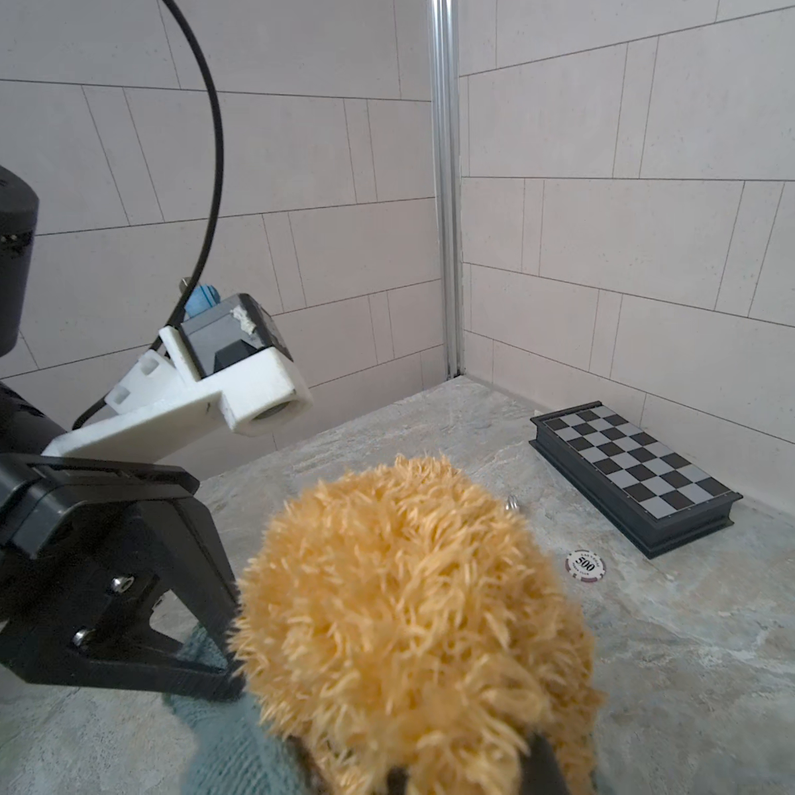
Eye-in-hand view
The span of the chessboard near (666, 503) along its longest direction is 25.6 cm.
